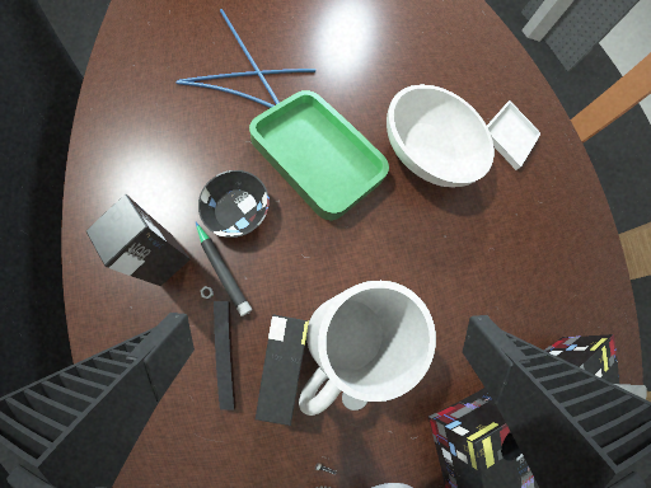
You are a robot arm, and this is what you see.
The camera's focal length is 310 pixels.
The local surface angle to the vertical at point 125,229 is 90°.
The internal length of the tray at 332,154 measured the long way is 11.4cm.
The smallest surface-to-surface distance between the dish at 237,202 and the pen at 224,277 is 0.8cm.
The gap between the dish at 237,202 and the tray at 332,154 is 2.3cm.
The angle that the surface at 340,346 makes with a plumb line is 90°.
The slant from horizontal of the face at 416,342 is 90°.
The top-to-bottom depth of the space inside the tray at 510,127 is 0.8cm.
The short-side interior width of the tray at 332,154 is 7.1cm.
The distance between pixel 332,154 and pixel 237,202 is 10.2cm.
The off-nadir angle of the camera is 16°.
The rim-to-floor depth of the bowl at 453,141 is 3.5cm.
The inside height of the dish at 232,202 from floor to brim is 1.7cm.
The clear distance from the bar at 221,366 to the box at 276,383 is 2.0cm.
